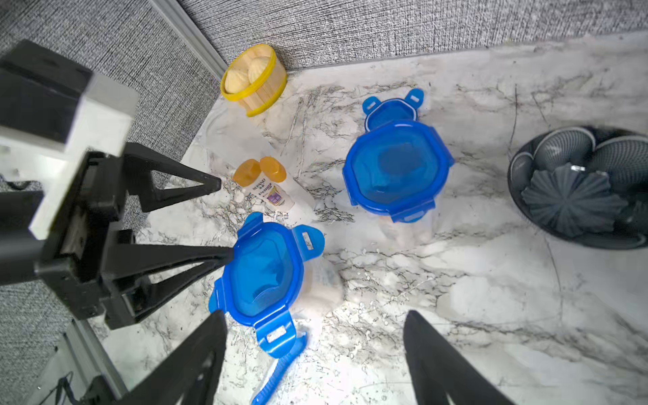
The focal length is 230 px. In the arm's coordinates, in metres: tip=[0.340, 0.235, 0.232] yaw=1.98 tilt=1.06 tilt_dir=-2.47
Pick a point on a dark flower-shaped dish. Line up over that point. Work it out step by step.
Dark flower-shaped dish: pixel (575, 186)
Going straight down, the gripper lands at: (395, 336)
Gap right in the picture ≈ 0.209 m
Gap up in the picture ≈ 0.127 m
Picture right, in the arm's axes = (cos(yaw), sin(yaw)) = (cos(1.98), sin(1.98)) = (-0.398, 0.917)
Picture up, in the arm's axes = (-sin(yaw), cos(yaw)) = (-0.917, -0.398)
Move = gap right * picture right + gap up * picture up = 0.209 * (-0.398, 0.917) + 0.127 * (-0.917, -0.398) = (-0.200, 0.141) m
Target = tip + move = (0.340, 0.235) + (-0.200, 0.141) = (0.140, 0.376) m
Length of the move = sqrt((-0.200)^2 + 0.141^2) = 0.245 m
Lined up before the move (within 0.02 m)? 0.245 >= 0.02, so no
